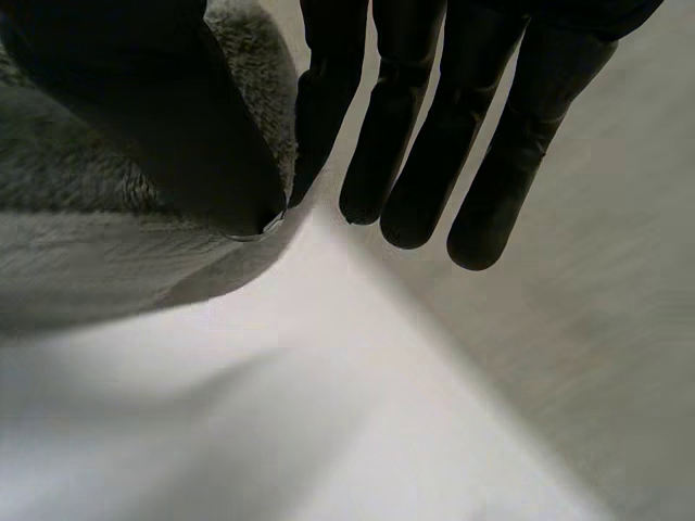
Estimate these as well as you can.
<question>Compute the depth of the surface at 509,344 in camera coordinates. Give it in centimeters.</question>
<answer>around 58.7 cm</answer>
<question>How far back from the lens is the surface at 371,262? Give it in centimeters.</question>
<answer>around 66.1 cm</answer>
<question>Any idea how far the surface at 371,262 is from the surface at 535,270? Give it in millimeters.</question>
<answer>around 232 mm</answer>
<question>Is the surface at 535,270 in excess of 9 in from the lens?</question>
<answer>yes</answer>
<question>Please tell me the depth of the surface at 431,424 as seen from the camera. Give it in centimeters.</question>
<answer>around 43.5 cm</answer>
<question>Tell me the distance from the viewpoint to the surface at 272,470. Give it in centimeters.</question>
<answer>around 28.3 cm</answer>
